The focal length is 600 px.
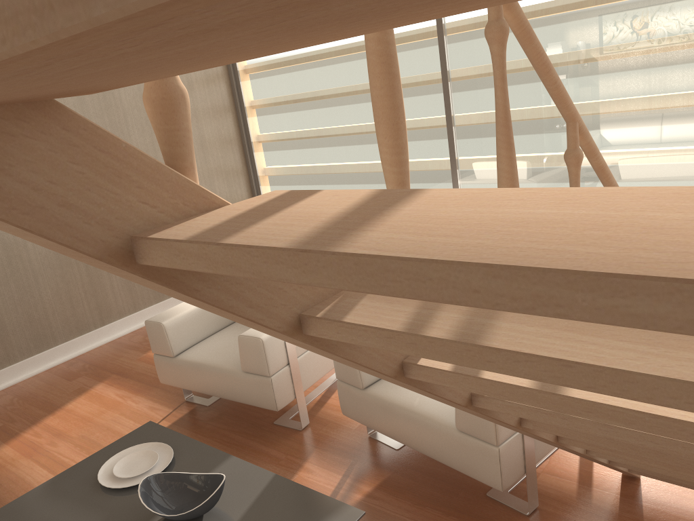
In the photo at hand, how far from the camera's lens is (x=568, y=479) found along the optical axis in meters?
2.41

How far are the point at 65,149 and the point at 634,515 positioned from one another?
2.32m

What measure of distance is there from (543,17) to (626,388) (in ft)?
11.7

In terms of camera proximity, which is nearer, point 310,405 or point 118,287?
point 310,405

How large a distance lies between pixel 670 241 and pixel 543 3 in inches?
146

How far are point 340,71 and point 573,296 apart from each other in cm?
463

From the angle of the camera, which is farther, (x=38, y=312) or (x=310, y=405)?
(x=38, y=312)

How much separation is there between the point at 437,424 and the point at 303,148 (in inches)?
134

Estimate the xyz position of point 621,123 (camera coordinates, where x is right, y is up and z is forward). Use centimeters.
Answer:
(161, 81, 353)

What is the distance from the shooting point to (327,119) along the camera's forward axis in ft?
16.2

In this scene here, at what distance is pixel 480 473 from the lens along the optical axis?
7.12 ft

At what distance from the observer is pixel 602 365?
0.56 metres

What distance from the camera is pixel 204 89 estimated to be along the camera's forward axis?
5.28 m

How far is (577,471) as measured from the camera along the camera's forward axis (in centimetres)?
245

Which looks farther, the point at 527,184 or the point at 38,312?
the point at 38,312

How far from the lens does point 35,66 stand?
0.25m

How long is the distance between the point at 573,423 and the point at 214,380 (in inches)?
90.8

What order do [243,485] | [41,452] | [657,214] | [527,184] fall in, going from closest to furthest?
[657,214] < [243,485] < [41,452] < [527,184]

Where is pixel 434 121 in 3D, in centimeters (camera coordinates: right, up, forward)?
(63, 100, 433)

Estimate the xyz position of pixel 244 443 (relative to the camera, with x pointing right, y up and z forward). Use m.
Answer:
(-0.52, -0.92, 3.02)

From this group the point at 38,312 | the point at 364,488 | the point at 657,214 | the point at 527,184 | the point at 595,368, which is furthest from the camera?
the point at 38,312

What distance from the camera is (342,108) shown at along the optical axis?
4810mm

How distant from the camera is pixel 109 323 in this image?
4740mm
